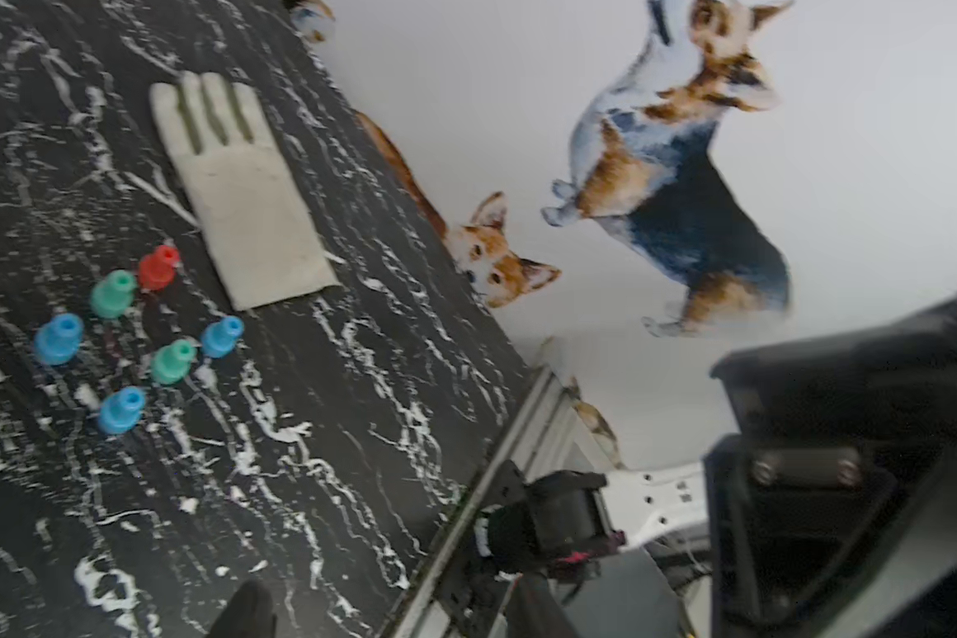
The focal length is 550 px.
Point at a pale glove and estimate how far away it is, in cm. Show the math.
Position in the image: (240, 190)
Endpoints: (193, 74), (287, 299)
Size in the image = sqrt((287 - 193)^2 + (299 - 74)^2) = 244 px
Real size ≈ 24.6 cm
Distance = focal length * real size / size in the image = 550 * 24.6 / 244 = 55.5 cm
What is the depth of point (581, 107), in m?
0.674
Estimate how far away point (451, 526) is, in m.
0.567
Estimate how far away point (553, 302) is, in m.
0.783
